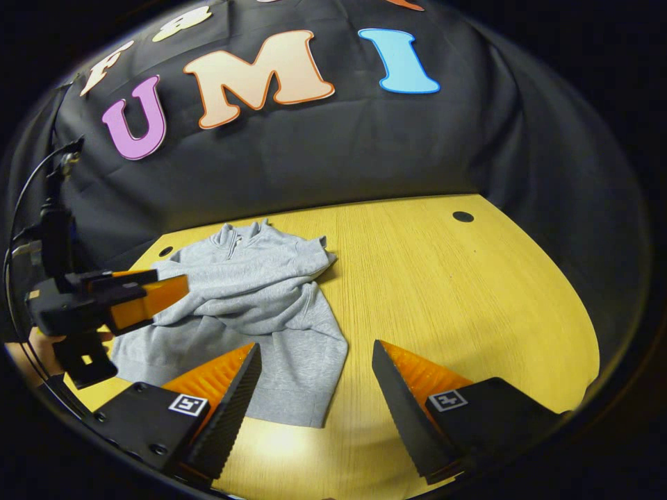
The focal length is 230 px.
**Please tell me the depth of the point at (x=171, y=130) as seen from the camera.
A) 86 cm
B) 41 cm
C) 20 cm
D) 10 cm**
B

**The point at (x=481, y=248) is how far from the camera?
A) 78 cm
B) 37 cm
C) 164 cm**
B

**Who's farther from the camera here, the point at (x=256, y=189) or the point at (x=214, y=352)?
A) the point at (x=214, y=352)
B) the point at (x=256, y=189)**
B

**Tell me the distance from the viewpoint to the point at (x=320, y=352).
A) 9 cm
B) 25 cm
C) 5 cm
D) 15 cm**
B

**Find the depth of the point at (x=346, y=271).
A) 61 cm
B) 38 cm
C) 24 cm**
B

**How far back from the lens is the point at (x=212, y=239)?
A) 50 cm
B) 24 cm
C) 35 cm
D) 16 cm**
A

